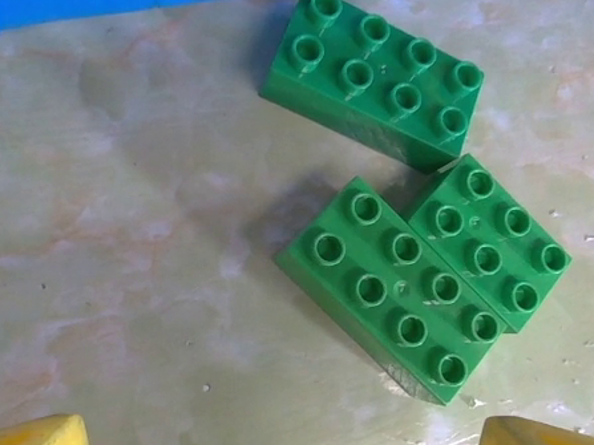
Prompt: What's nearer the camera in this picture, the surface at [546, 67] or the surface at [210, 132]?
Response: the surface at [210, 132]

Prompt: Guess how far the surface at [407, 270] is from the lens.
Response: 15.0 centimeters

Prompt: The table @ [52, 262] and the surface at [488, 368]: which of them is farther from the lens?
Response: the surface at [488, 368]

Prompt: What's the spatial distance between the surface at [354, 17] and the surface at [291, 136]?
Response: 4.0 centimeters

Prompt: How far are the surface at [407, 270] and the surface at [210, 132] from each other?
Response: 7.3 centimeters

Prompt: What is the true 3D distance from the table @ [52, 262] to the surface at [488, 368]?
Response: 14.0 centimeters

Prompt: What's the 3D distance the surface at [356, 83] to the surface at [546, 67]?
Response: 9.0 centimeters

